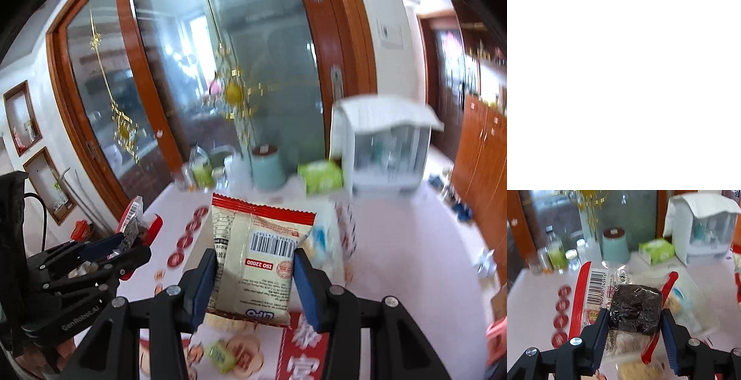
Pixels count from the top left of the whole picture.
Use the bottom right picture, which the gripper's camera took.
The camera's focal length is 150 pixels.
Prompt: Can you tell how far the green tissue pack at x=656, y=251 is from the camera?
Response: 607 millimetres

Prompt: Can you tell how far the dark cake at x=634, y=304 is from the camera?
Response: 119 millimetres

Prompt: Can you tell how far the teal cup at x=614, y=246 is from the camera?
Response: 587 millimetres

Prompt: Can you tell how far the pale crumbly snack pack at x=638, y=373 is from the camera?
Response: 311 millimetres

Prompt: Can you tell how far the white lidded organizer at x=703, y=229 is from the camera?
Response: 515 millimetres

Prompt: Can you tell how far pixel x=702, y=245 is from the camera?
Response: 529 millimetres

